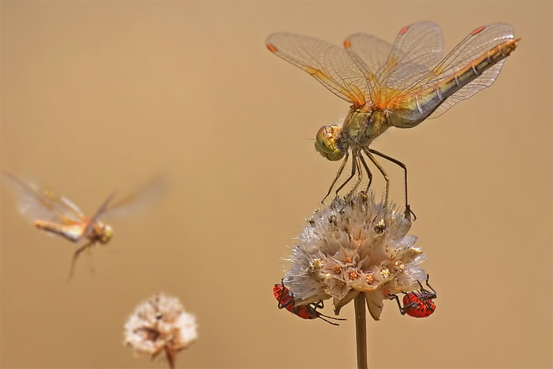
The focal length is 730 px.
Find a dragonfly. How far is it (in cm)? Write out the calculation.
Pixel: (392, 86)
Edges: (317, 132), (516, 46)
Size in pixels = √((516 − 317)² + (132 − 46)²) = 217 px
Actual size ≈ 3.3 cm
Depth = focal length × actual size / size in pixels = 730 × 3.3 / 217 = 11.1 cm
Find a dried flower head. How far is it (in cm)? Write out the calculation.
Pixel: (355, 255)
Edges: (286, 272), (413, 243)
Size in pixels = √((413 − 286)² + (272 − 243)²) = 130 px
Actual size ≈ 1.9 cm
Depth = focal length × actual size / size in pixels = 730 × 1.9 / 130 = 10.7 cm
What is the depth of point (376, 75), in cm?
11.2
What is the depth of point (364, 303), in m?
0.11
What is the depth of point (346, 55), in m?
0.11
